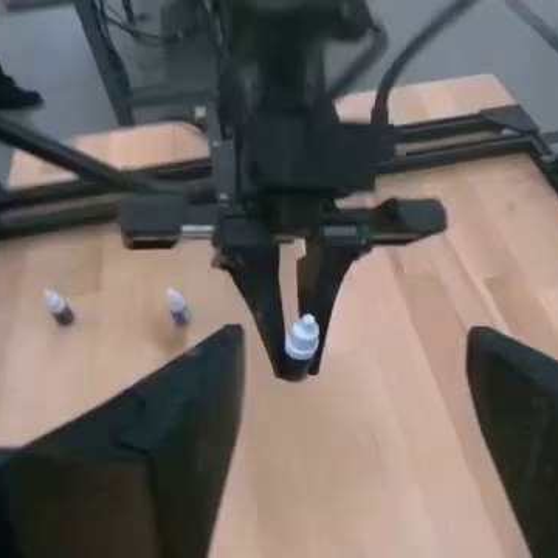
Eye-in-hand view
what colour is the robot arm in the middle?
the robot arm in the middle is black.

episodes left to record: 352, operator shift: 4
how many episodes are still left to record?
there are 352 episodes left to record.

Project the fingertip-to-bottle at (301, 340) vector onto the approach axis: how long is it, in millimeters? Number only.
133

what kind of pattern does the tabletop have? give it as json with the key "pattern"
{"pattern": "wood grain"}

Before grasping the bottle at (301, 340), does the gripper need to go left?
yes

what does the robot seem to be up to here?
it seems to be picking up or moving small dropper-style bottles on a table.

